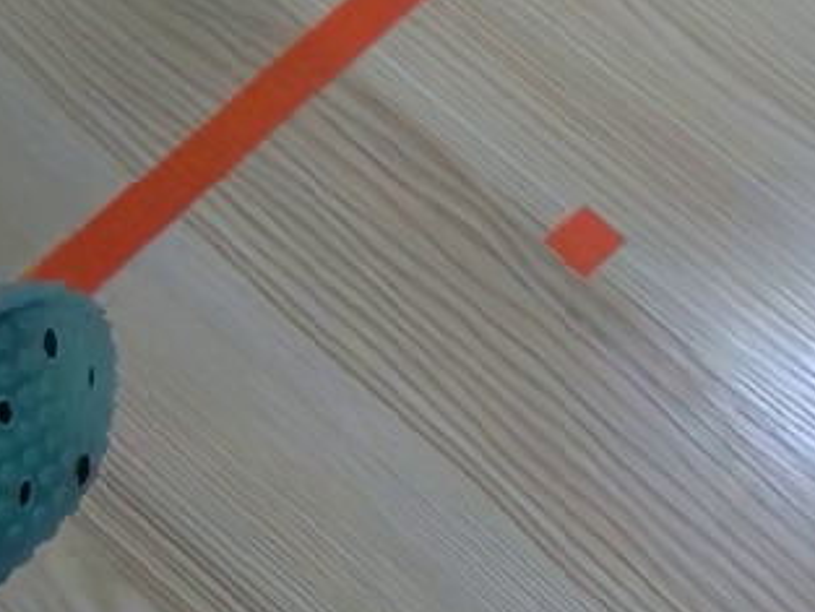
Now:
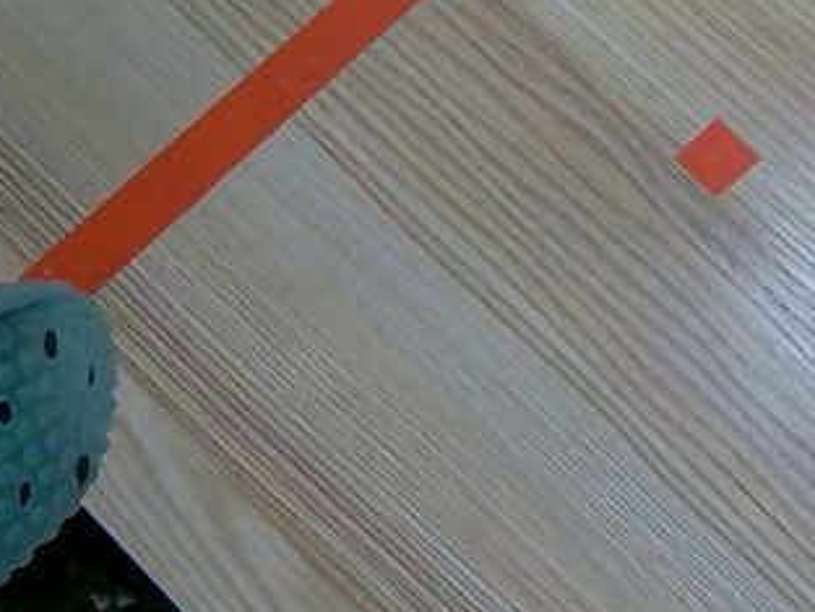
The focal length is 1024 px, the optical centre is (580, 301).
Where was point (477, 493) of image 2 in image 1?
[361, 570]
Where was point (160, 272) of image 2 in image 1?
hidden
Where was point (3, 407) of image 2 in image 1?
on the gripper
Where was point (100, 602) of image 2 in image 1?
out of view
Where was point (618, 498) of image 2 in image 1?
[498, 569]
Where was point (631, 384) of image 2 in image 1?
[508, 458]
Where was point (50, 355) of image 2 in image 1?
on the gripper
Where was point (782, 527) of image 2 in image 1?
[656, 589]
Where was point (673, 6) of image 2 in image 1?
[542, 103]
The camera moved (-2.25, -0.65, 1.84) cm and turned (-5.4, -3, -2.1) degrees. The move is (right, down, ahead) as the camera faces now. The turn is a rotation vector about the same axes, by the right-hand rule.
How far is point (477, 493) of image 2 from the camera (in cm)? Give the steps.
Match in image 1: (361, 570)
Lens distortion: small
With the camera's turn undone = (361, 570) rotated by (5.4, 3, 2.1) degrees = (413, 460)
Shift in x = 413 - 477 = -64 px
Pixels from centre = 413 - 580 = -167 px
Depth = (focal length × move right - pixels from centre × move ahead) / shift = (1024 × (-2.25) - (-167) × 1.84) / (-64) = (-2304 - (-307.28)) / (-64) = -1996.72 / (-64) = 31.2 cm
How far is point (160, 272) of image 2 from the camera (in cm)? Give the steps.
Match in image 1: hidden, so can't triangulate
Estimated depth ≈ 31.5 cm
